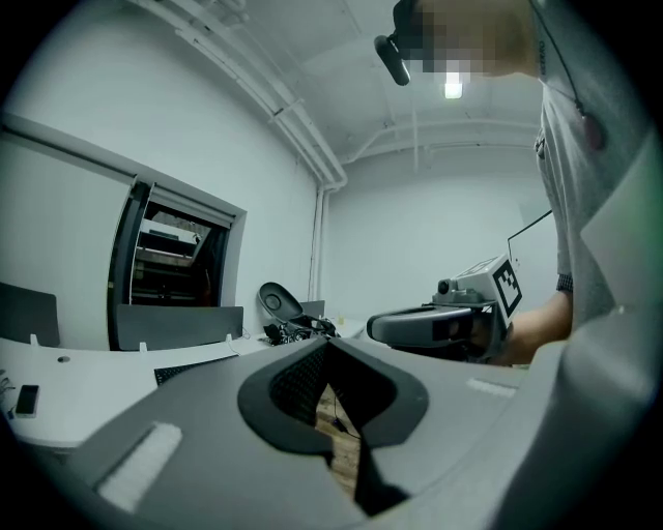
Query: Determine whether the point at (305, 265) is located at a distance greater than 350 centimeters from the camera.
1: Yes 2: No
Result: 2
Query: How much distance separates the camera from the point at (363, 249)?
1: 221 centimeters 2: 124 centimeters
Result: 1
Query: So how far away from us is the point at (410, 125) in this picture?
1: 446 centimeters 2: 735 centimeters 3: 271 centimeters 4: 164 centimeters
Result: 4
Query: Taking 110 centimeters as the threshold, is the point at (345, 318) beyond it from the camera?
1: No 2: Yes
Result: 2
